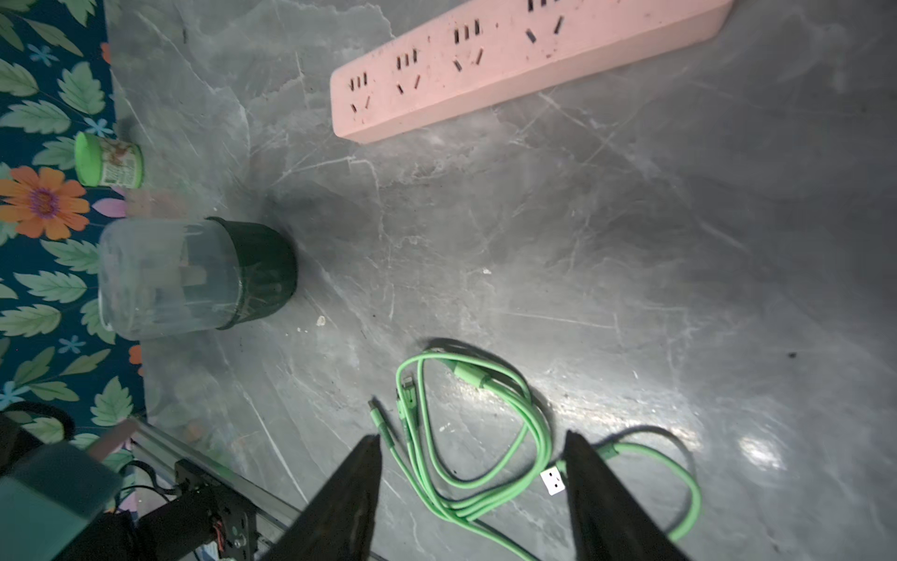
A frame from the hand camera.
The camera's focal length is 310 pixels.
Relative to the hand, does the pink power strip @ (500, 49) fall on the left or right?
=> right
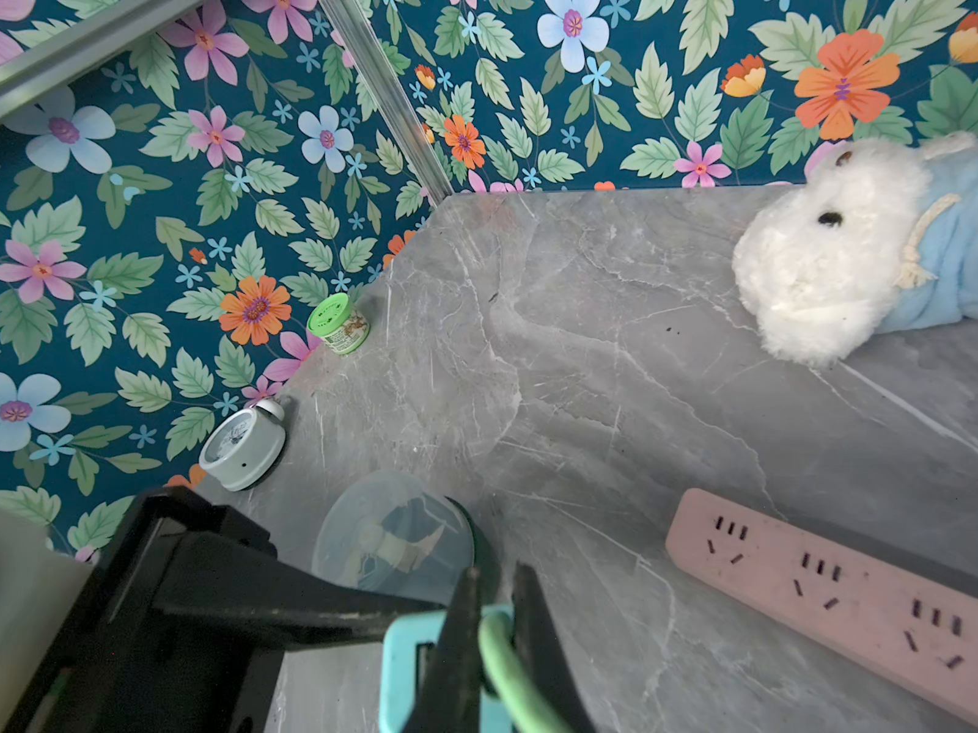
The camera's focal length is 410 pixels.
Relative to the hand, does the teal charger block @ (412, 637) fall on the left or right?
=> left
